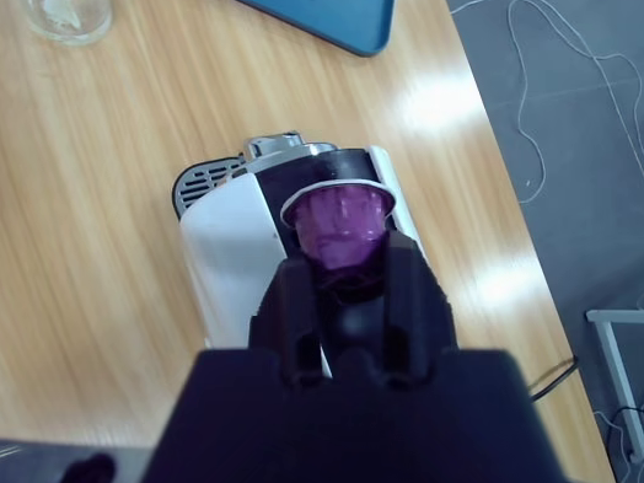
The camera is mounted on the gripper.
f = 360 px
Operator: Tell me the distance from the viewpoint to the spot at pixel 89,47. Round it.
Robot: 13 inches
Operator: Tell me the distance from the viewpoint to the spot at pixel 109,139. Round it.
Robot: 13 inches
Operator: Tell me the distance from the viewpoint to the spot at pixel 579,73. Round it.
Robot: 73 inches
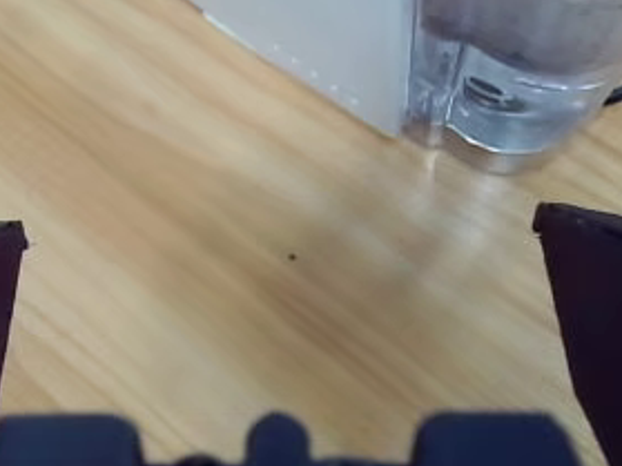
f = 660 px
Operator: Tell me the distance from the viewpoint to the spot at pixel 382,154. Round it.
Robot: 13 inches
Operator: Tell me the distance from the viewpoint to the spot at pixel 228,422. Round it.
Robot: 12 inches
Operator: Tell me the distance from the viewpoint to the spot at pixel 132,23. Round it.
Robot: 14 inches
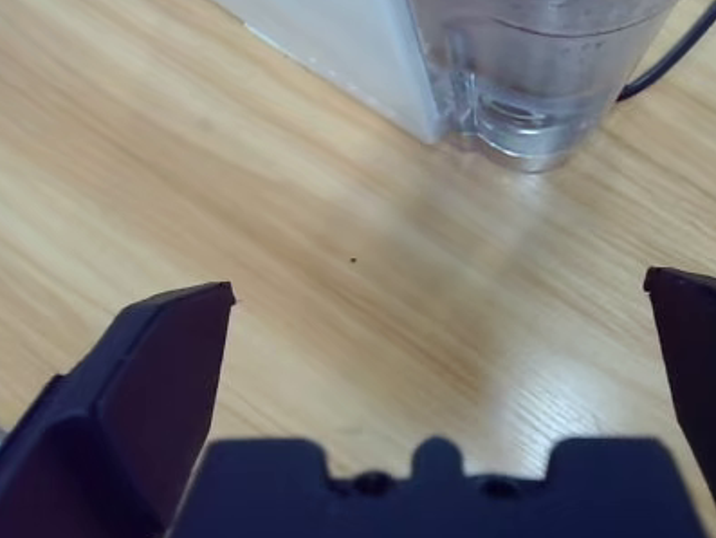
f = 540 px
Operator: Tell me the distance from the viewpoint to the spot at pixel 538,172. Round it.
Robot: 11 inches
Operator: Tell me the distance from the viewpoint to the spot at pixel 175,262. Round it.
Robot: 12 inches
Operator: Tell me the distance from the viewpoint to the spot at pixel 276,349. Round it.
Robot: 12 inches
